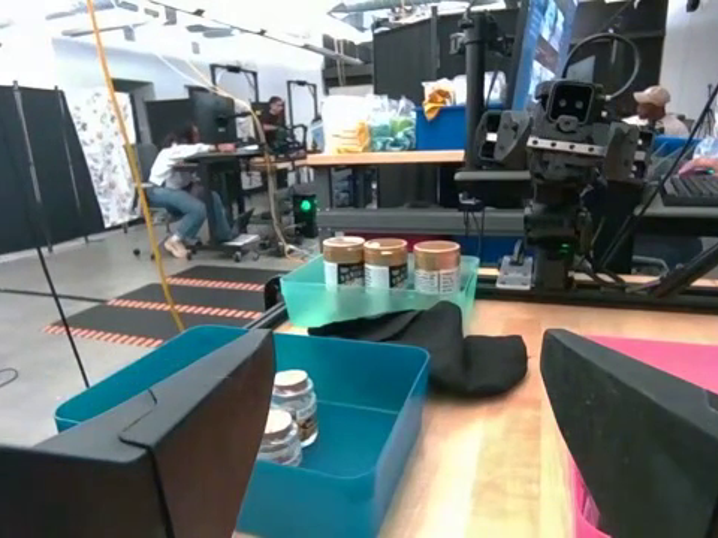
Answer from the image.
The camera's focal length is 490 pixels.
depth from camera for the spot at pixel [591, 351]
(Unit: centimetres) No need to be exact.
9
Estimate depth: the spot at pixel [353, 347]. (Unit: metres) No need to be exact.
0.46
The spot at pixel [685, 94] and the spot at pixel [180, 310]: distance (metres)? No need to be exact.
5.33
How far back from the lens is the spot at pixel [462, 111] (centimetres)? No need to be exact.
223
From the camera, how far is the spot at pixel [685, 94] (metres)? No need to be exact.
4.98
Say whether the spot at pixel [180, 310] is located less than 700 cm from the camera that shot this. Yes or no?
Yes
